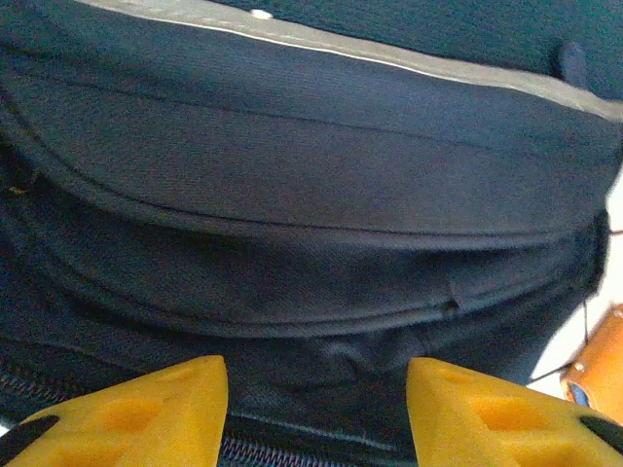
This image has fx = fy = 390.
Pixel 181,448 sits 6.4cm from the camera.
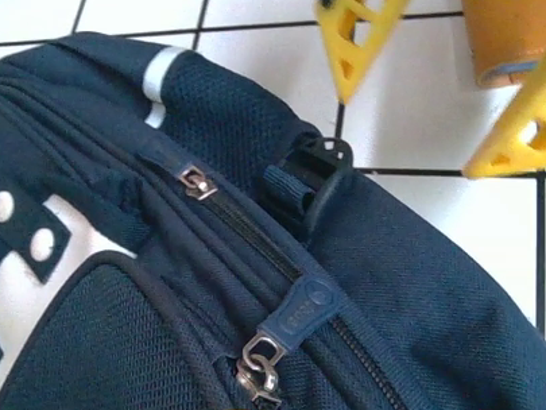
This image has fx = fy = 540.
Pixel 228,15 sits 35.6cm from the camera.
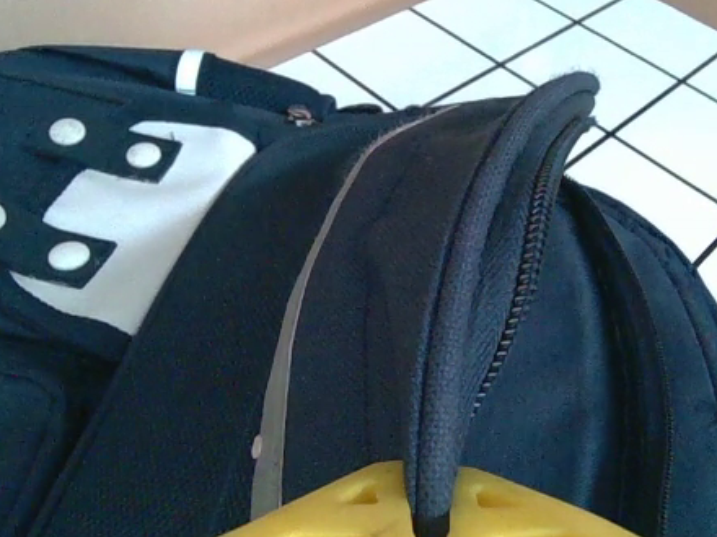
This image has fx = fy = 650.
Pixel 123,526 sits 17.1cm from the camera.
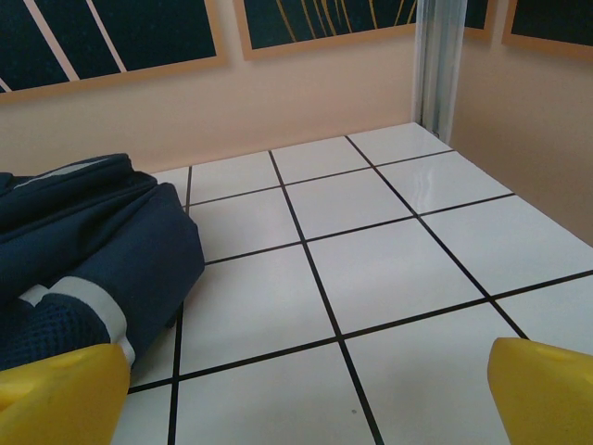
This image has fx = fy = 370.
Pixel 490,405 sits 17.9cm from the camera.
